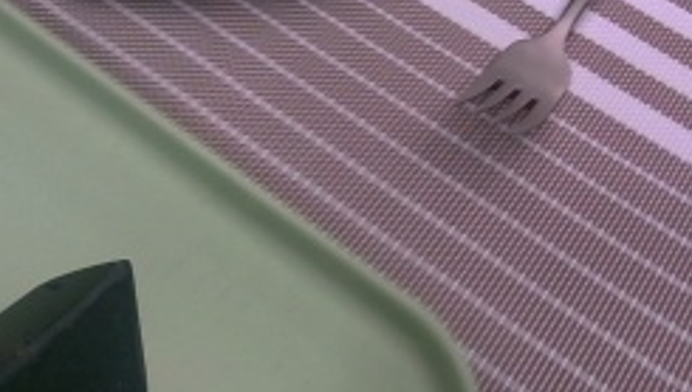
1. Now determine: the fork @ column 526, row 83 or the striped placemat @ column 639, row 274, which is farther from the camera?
The more distant is the fork.
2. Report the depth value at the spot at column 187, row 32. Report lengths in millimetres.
190 millimetres from the camera.
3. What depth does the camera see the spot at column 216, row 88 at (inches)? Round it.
7 inches or so.
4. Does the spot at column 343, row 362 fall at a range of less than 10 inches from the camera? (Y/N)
Y
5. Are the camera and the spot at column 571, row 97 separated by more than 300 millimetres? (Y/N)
N
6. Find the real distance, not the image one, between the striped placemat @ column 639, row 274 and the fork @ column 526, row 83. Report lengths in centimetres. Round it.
I'd say 7 centimetres.
